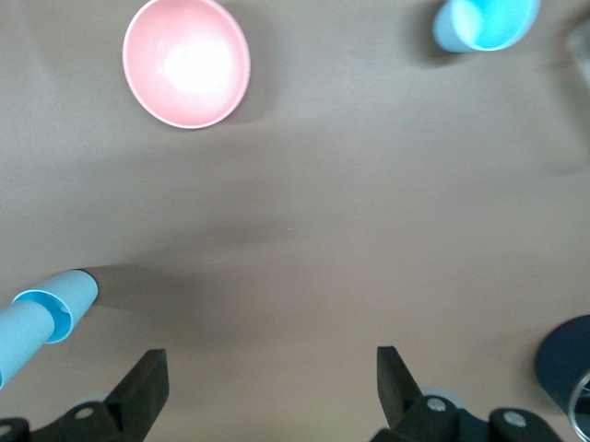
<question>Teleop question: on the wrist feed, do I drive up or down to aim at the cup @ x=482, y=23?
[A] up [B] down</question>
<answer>A</answer>
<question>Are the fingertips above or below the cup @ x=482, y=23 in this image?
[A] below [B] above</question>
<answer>A</answer>
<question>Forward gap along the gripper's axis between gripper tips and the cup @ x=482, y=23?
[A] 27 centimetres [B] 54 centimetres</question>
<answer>A</answer>
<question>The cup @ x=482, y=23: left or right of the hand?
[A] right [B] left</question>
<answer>A</answer>
